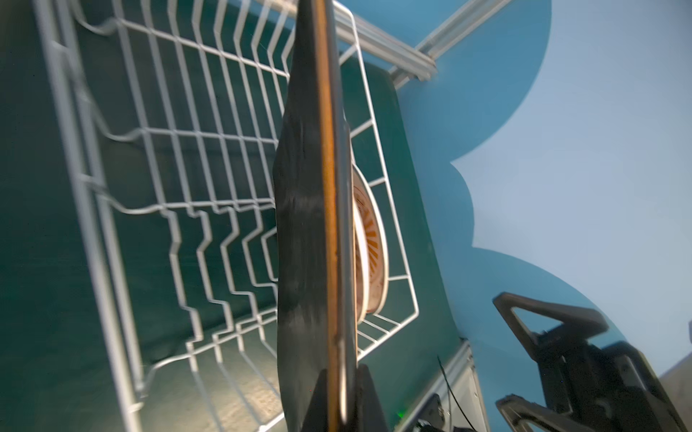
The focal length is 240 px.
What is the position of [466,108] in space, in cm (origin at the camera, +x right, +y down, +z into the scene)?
(30.2, -29.4, 57.7)

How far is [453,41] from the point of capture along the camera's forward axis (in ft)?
1.831

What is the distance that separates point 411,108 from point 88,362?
75.8 cm

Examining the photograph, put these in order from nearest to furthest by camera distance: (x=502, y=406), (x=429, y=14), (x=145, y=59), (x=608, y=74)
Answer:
(x=502, y=406) < (x=145, y=59) < (x=608, y=74) < (x=429, y=14)

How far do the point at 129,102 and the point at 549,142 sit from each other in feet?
2.265

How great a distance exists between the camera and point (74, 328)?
8.47 inches

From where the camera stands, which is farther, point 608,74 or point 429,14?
point 429,14

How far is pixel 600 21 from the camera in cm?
41.2

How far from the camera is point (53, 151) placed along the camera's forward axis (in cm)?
22.3

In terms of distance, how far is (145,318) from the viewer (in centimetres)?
24.8

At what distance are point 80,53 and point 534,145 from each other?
71.6cm

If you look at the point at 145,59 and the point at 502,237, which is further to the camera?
the point at 502,237

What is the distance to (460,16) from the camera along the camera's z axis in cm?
51.9

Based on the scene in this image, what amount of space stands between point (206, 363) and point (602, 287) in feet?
2.325

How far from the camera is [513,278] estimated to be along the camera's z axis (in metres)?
0.587

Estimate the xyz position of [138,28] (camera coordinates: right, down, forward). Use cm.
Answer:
(-22.3, -22.0, 26.9)

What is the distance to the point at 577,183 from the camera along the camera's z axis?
0.474 m

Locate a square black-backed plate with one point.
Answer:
[307, 224]
